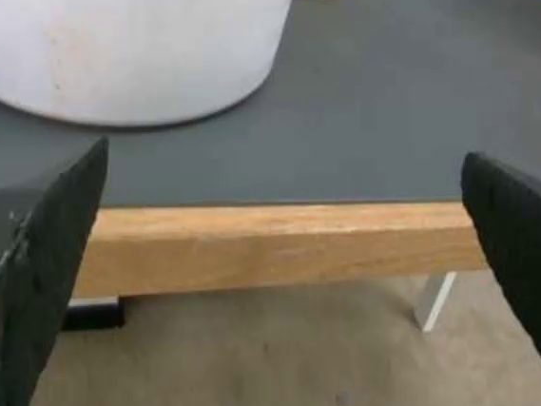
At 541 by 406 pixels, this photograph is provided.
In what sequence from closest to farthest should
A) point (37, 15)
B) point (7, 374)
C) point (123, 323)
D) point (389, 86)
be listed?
point (7, 374)
point (37, 15)
point (389, 86)
point (123, 323)

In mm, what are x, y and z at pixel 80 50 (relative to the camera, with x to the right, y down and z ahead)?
(-79, -48, 186)

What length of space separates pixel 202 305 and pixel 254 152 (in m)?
1.013

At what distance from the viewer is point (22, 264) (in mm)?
86

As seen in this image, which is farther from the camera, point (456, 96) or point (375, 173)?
point (456, 96)

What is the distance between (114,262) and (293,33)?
0.208 metres

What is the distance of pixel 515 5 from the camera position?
53.5cm

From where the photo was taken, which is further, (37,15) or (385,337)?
(385,337)

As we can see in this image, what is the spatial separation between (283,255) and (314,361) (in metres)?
0.992

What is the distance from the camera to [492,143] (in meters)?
0.287

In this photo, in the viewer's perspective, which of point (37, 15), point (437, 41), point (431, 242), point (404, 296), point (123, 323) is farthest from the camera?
point (404, 296)

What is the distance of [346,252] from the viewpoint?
0.718ft

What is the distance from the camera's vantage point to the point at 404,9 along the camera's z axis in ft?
1.429

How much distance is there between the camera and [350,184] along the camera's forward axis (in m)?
0.228

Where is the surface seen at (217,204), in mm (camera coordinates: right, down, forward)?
(-23, 0, 200)

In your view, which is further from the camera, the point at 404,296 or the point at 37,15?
the point at 404,296

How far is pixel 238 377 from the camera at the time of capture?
1.085m

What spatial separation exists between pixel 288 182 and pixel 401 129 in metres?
0.092

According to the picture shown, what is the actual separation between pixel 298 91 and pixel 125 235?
0.446 ft

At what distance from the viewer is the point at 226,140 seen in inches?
9.05

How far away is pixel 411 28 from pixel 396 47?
5.1 cm

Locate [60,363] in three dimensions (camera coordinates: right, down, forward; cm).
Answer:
(-47.0, 26.9, 101.8)

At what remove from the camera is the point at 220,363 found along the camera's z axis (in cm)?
109.8
